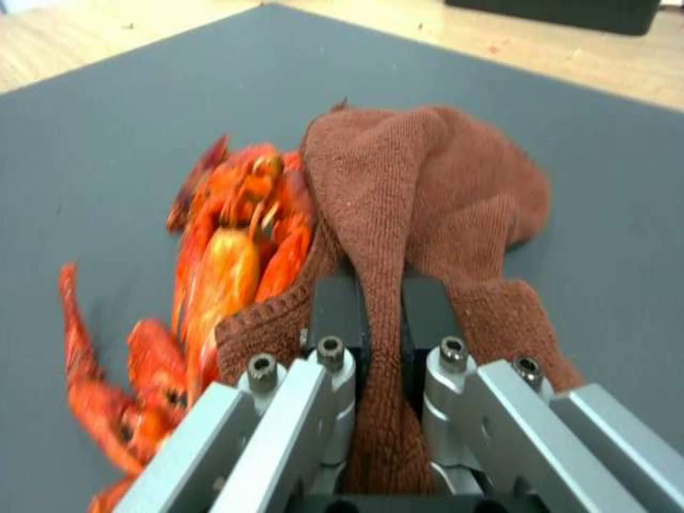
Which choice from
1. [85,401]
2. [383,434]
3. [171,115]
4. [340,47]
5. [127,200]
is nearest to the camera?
[383,434]

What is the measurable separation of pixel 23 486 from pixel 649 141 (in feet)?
1.196

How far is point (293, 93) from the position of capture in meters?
0.302

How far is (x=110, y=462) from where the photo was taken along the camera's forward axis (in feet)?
0.398

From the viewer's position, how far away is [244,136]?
26.0cm

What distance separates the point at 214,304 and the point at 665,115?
33.7 centimetres

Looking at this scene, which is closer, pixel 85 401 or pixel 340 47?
pixel 85 401

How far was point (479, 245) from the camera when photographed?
0.146 metres

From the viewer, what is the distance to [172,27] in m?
0.443

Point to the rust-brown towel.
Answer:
(420,186)

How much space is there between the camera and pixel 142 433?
4.47 inches

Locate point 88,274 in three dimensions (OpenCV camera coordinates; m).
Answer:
(-0.131, 0.006, 0.180)

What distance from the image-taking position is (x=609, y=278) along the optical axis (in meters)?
0.165

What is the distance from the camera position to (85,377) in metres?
0.135

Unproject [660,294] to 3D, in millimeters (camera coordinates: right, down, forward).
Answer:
(146, 12, 158)

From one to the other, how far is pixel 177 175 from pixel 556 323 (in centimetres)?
22.8

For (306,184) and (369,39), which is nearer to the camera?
(306,184)

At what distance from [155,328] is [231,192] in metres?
0.052
